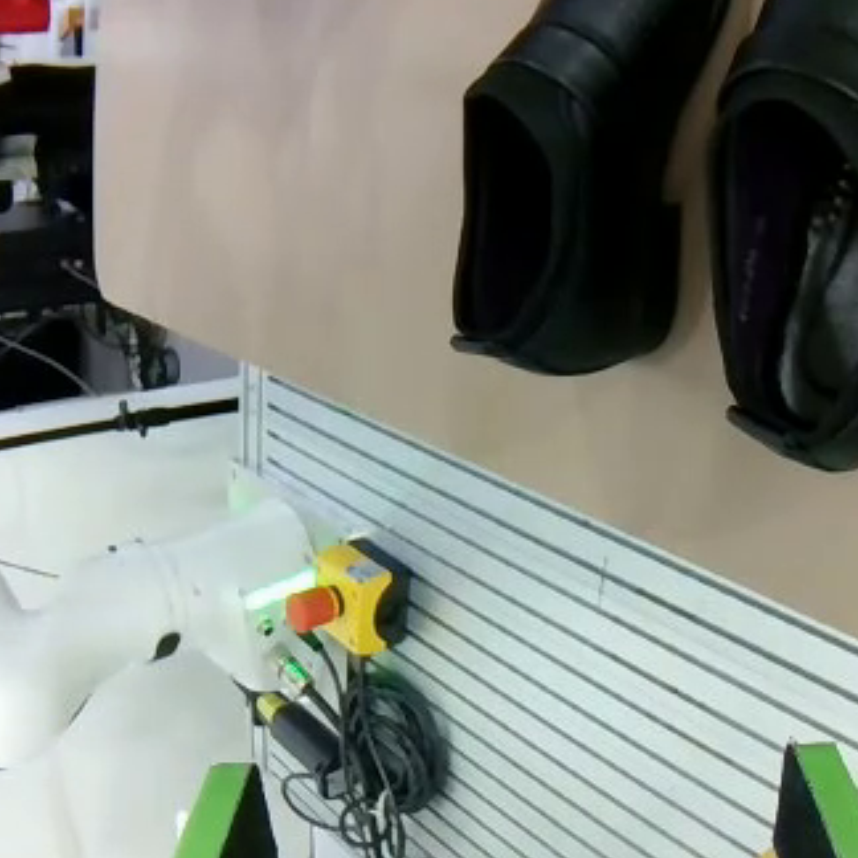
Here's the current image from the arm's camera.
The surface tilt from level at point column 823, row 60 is 52°.
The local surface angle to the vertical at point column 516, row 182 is 50°.
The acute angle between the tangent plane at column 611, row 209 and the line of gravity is 7°.
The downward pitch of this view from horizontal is 38°.
